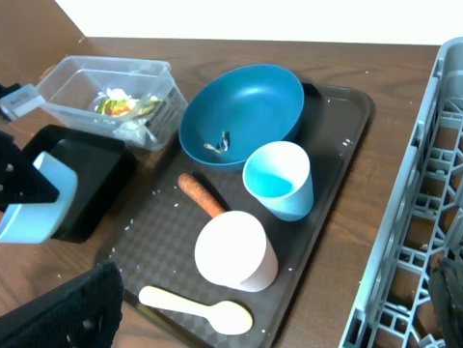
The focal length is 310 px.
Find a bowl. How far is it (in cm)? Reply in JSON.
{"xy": [241, 116], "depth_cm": 52.8}
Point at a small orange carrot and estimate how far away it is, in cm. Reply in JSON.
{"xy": [194, 189], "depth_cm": 44.9}
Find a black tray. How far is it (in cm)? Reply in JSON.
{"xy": [149, 249], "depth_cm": 44.5}
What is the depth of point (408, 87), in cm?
46.3
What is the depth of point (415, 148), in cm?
29.4
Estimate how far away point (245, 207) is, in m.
0.435
